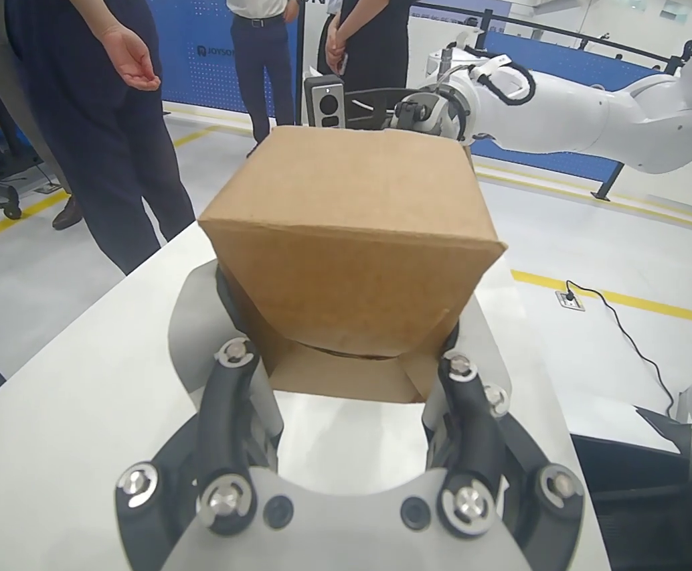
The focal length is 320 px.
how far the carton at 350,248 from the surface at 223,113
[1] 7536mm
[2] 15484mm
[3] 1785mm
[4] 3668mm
4
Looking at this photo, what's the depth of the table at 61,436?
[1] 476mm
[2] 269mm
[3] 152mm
2
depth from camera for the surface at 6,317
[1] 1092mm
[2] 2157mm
1
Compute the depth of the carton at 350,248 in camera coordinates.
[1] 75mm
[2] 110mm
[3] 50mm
1
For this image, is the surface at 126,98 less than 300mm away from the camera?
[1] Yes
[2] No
2
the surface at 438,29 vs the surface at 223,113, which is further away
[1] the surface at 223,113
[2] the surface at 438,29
1
